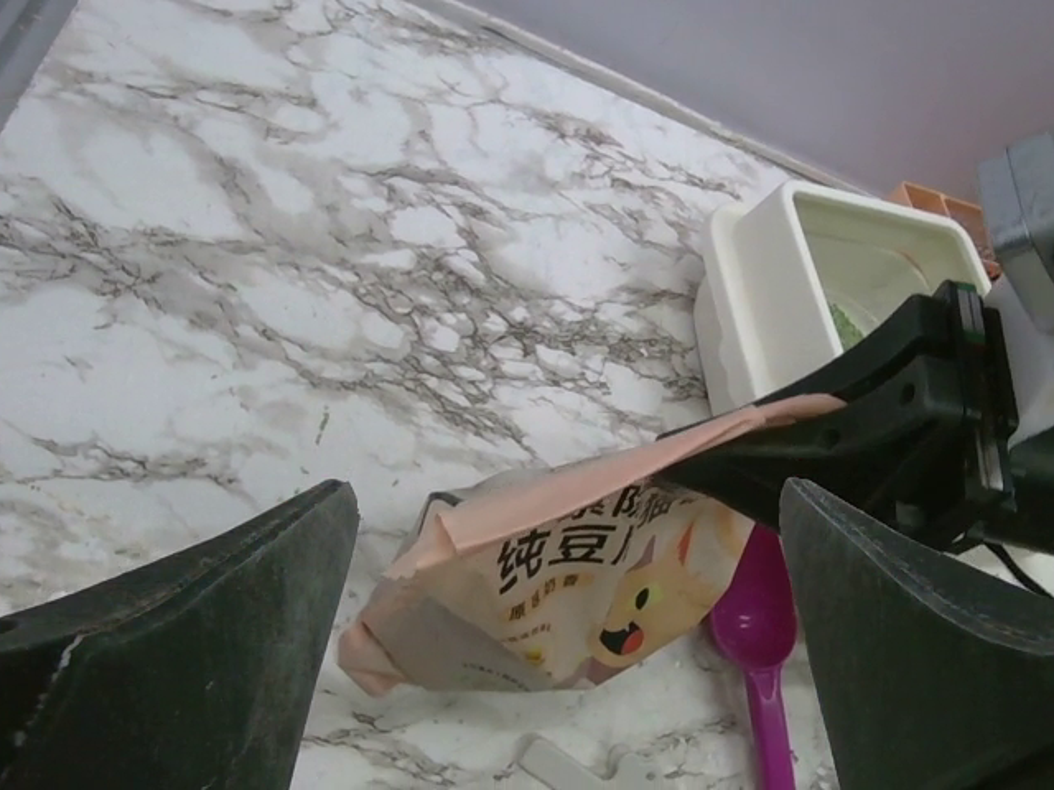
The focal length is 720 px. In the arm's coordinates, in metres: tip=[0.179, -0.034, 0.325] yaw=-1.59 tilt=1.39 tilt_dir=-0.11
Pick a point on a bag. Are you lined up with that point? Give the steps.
Bag: at (562, 566)
Going straight down, the gripper lands at: (335, 677)
Error right in the image ≈ 0.070 m
Error up in the image ≈ 0.033 m
Image right, in the arm's axes = (cos(yaw), sin(yaw)) = (cos(-1.59), sin(-1.59)) = (-0.019, -1.000)
Image up, in the arm's axes = (-sin(yaw), cos(yaw)) = (1.000, -0.019)
Move = error right * image right + error up * image up = 0.070 * (-0.019, -1.000) + 0.033 * (1.000, -0.019) = (0.032, -0.071) m
New position = tip + move = (0.179, -0.034) + (0.032, -0.071) = (0.211, -0.105) m
Length of the move = sqrt(0.032^2 + (-0.071)^2) = 0.078 m
Lined up (within 0.02 m)? 0.078 >= 0.02, so no
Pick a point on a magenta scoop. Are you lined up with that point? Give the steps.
Magenta scoop: at (751, 618)
Going straight down, the gripper lands at: (335, 677)
Error right in the image ≈ 0.281 m
Error up in the image ≈ 0.053 m
Image right, in the arm's axes = (cos(yaw), sin(yaw)) = (cos(-1.59), sin(-1.59)) = (-0.019, -1.000)
Image up, in the arm's axes = (-sin(yaw), cos(yaw)) = (1.000, -0.019)
Move = error right * image right + error up * image up = 0.281 * (-0.019, -1.000) + 0.053 * (1.000, -0.019) = (0.048, -0.282) m
New position = tip + move = (0.179, -0.034) + (0.048, -0.282) = (0.227, -0.316) m
Length of the move = sqrt(0.048^2 + (-0.282)^2) = 0.286 m
Lined up (within 0.02 m)? 0.286 >= 0.02, so no
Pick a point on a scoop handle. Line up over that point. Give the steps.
Scoop handle: at (761, 678)
Going straight down, the gripper lands at: (335, 677)
Error right in the image ≈ 0.270 m
Error up in the image ≈ 0.009 m
Image right, in the arm's axes = (cos(yaw), sin(yaw)) = (cos(-1.59), sin(-1.59)) = (-0.019, -1.000)
Image up, in the arm's axes = (-sin(yaw), cos(yaw)) = (1.000, -0.019)
Move = error right * image right + error up * image up = 0.270 * (-0.019, -1.000) + 0.009 * (1.000, -0.019) = (0.004, -0.270) m
New position = tip + move = (0.179, -0.034) + (0.004, -0.270) = (0.183, -0.304) m
Length of the move = sqrt(0.004^2 + (-0.270)^2) = 0.270 m
Lined up before moving (within 0.02 m)? 0.270 >= 0.02, so no
